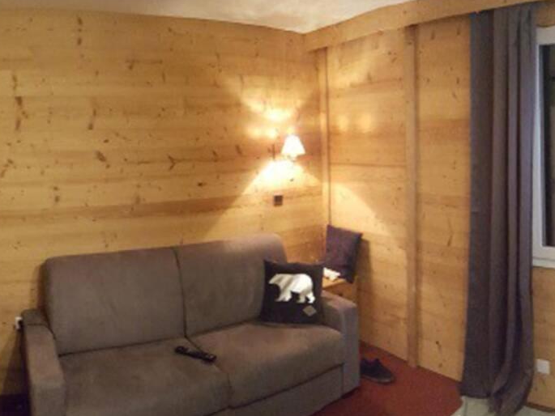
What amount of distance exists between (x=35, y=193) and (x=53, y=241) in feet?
1.07

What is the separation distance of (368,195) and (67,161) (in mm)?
2154

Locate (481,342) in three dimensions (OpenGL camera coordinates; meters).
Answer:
(1.26, -0.83, -3.37)

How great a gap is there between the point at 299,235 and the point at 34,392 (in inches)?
99.1

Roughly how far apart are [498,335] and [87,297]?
2433mm

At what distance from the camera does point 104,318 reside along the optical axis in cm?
321

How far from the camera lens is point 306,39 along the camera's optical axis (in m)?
4.51

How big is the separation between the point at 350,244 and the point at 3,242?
2397mm

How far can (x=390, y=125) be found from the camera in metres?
3.96

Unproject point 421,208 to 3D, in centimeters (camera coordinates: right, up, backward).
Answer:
(100, 0, -378)

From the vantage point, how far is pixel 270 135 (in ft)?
14.2

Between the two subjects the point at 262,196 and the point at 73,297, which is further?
the point at 262,196

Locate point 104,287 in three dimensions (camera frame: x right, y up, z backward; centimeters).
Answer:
(-103, -47, -328)

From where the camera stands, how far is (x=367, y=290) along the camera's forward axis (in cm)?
429

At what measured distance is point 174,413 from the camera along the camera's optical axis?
2634mm

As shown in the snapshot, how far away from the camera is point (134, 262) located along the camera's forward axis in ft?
11.2

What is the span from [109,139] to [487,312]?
2654 millimetres

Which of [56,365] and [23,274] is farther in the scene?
[23,274]

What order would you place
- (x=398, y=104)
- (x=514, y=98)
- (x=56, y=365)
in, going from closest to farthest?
(x=56, y=365), (x=514, y=98), (x=398, y=104)

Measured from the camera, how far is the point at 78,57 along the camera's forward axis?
11.7 ft

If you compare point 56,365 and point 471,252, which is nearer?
point 56,365

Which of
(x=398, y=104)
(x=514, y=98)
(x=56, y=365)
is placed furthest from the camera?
(x=398, y=104)

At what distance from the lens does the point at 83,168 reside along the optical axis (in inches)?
142
